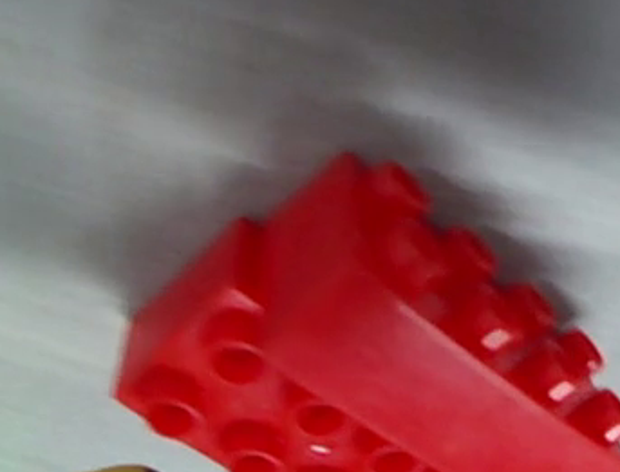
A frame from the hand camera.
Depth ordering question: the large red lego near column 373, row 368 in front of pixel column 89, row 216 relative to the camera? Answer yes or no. Yes.
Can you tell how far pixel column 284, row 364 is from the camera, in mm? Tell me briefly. Pixel column 284, row 364 is at a depth of 96 millimetres.
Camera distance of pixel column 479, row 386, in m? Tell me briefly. The camera sees pixel column 479, row 386 at a depth of 0.098 metres.
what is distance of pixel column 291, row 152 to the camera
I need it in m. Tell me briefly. In camera coordinates, pixel column 291, row 152 has a depth of 0.114 metres.
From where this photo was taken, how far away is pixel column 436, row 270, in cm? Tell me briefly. From the lens, pixel column 436, row 270 is about 9.6 centimetres away.
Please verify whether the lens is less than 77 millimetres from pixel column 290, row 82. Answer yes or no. No.
